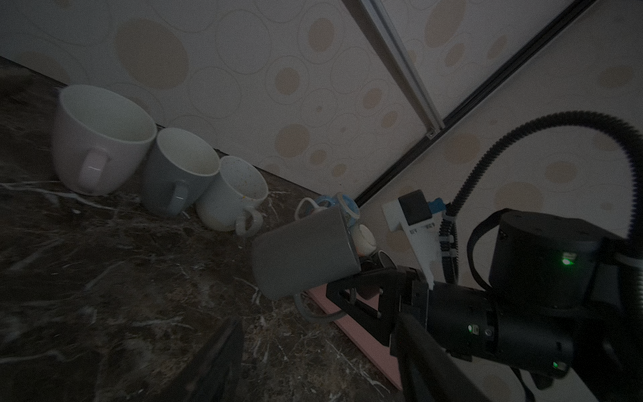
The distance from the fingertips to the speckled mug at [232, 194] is 274 mm.
